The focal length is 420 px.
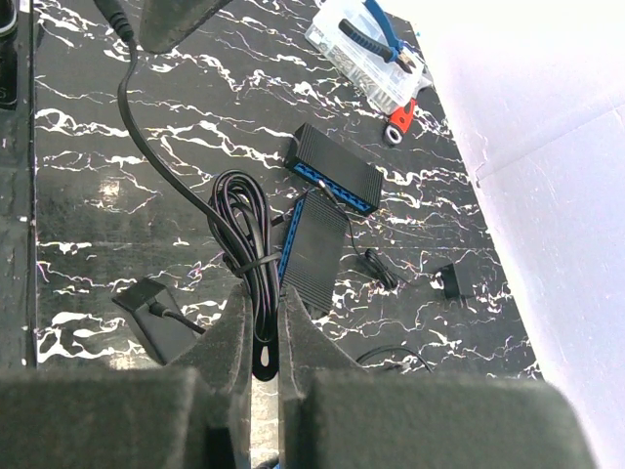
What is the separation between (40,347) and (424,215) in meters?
0.551

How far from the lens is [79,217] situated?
0.375 metres

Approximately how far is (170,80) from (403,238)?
38.5cm

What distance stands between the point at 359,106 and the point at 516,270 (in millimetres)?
386

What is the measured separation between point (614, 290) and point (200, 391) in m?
0.755

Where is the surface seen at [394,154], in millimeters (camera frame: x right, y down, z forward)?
(130, -128, 701)

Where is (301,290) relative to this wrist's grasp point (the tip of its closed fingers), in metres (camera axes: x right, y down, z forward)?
(0.009, 0.041, 0.309)

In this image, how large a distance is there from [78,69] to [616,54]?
28.73 inches

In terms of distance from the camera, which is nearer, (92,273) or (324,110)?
(92,273)

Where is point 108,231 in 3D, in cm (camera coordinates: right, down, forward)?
(-19.4, -0.3, 38.6)

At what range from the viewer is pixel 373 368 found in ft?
1.668

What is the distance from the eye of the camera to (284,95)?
605 mm

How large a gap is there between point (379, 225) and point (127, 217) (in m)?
0.348

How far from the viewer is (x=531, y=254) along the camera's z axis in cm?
74.0

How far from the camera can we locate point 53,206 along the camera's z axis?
0.365 meters

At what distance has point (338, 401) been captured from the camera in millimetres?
33

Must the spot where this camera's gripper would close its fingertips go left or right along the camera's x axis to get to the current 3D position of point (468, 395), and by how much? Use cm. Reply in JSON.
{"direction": "right", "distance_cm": 3.4}

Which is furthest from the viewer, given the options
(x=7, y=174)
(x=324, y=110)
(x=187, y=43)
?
(x=324, y=110)

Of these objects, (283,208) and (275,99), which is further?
(275,99)

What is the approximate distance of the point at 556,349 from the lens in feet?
2.315

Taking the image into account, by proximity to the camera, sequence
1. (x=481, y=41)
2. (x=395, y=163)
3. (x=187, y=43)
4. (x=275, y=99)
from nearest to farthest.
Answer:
(x=187, y=43)
(x=275, y=99)
(x=395, y=163)
(x=481, y=41)

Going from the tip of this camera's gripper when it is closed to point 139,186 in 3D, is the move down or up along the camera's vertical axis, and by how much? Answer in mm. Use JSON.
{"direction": "up", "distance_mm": 69}

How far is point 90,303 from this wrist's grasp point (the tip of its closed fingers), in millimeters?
272

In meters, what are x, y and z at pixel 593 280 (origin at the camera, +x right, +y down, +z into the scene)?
(0.418, 0.070, 0.669)

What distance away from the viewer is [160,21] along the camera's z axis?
0.186m

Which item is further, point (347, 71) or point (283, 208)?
point (347, 71)

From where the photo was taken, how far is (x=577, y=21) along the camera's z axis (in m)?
0.698
